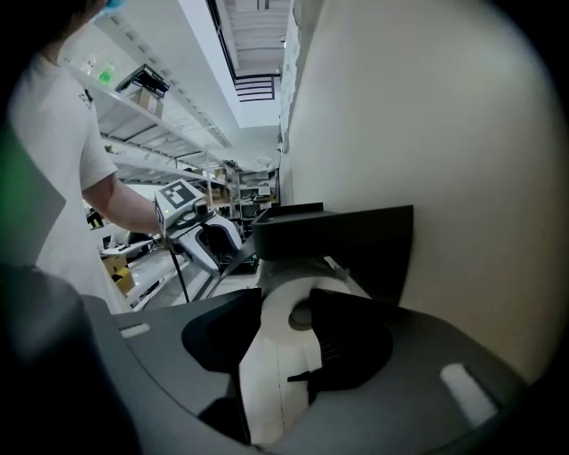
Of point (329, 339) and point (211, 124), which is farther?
point (211, 124)

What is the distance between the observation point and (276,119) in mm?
2257

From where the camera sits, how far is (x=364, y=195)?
120 mm

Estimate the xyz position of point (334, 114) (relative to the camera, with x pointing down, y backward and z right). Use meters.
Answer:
(-0.153, -0.151, 0.071)

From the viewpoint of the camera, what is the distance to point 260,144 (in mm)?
3109

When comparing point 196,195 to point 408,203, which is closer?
point 408,203

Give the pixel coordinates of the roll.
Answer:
[277, 361]

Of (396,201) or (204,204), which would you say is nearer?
(396,201)

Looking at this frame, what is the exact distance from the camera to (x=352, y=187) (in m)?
0.141

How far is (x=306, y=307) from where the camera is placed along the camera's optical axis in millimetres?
94

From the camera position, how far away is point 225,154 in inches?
138.59

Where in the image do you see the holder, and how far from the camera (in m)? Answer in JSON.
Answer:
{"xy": [334, 234], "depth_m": 0.063}

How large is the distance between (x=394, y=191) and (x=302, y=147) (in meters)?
0.357

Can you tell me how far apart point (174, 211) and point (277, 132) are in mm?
3052

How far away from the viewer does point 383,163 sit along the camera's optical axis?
0.089 metres

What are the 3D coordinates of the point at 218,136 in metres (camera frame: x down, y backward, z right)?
(-2.264, -2.925, -1.716)

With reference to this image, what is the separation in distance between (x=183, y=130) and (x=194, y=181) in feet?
5.826

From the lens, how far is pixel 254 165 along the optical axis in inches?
137.27

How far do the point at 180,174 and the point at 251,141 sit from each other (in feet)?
7.774
